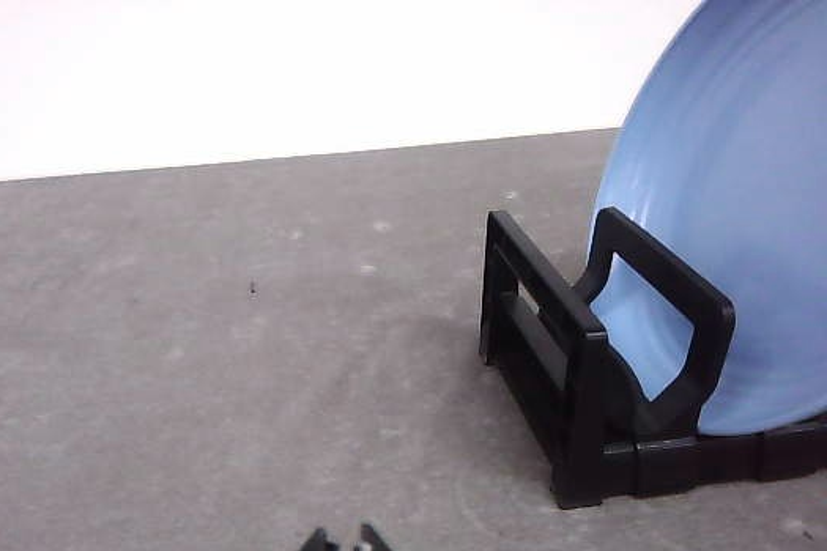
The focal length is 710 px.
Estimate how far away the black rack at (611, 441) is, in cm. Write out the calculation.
Actual span: about 11.7 cm
Edge pixels: (631, 221), (668, 492)
Apparent span = sqrt((668 - 631)^2 + (492 - 221)^2) = 274 px
Distance = focal length * actual span / apparent span = 710 * 11.7 / 274 = 30.3 cm
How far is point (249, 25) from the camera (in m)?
0.625
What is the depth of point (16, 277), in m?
0.499
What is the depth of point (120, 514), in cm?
29.5
